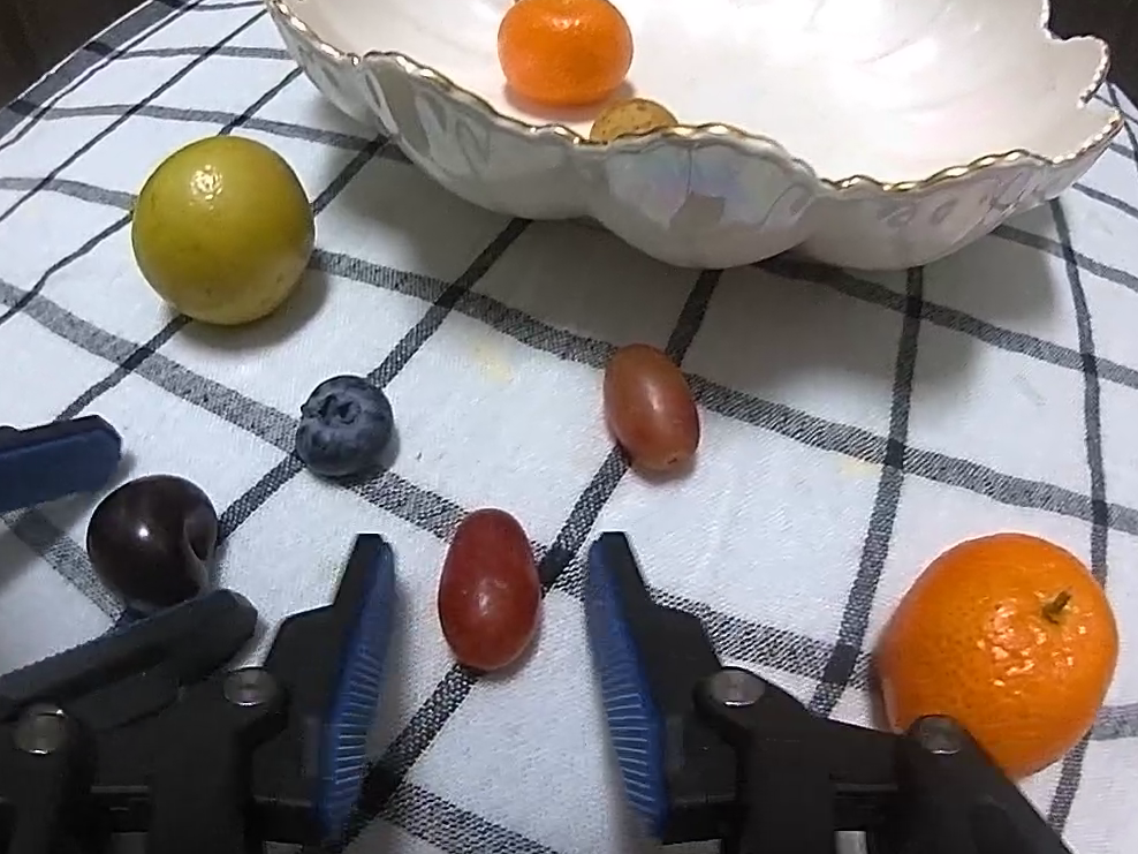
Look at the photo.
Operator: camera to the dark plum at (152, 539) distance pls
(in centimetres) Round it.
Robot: about 12cm
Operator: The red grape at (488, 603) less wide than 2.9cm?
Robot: yep
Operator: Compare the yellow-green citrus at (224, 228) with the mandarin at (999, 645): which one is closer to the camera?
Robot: the mandarin
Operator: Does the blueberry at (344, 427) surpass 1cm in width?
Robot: yep
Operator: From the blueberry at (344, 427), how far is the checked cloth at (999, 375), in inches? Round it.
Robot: about 7in
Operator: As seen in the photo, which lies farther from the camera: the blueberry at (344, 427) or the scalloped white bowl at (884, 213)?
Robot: the blueberry
